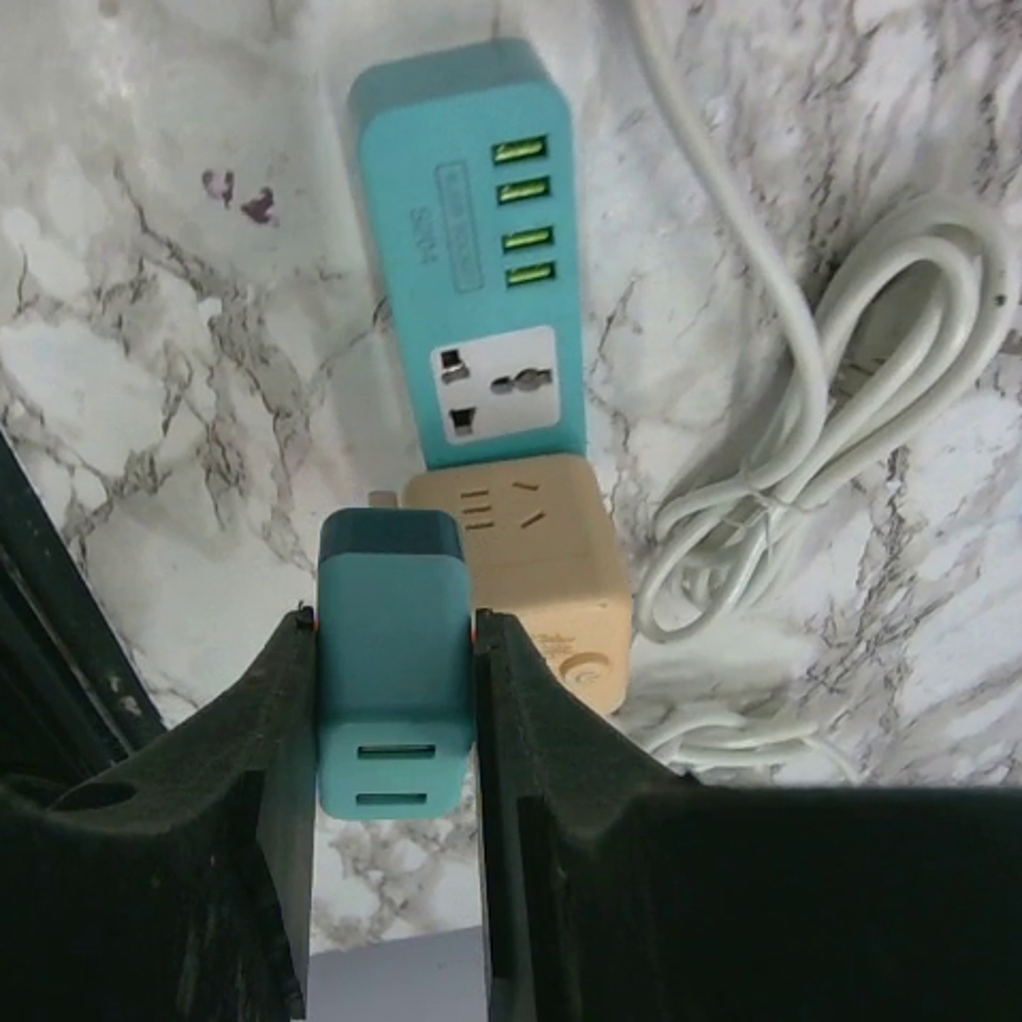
Camera-to-teal adapter at (466, 129) range in centimeters?
18 cm
Give the true size of the teal adapter at (466, 129) along its longest axis. [centimeters]
11 cm
distance camera the teal socket block at (393, 592)
[centimeters]
14 cm
To grasp the teal adapter at (466, 129), what opening width is needed in centimeters?
5 cm
Give an estimate of the distance between the teal adapter at (466, 129) and the teal socket block at (393, 592). [centimeters]
11 cm
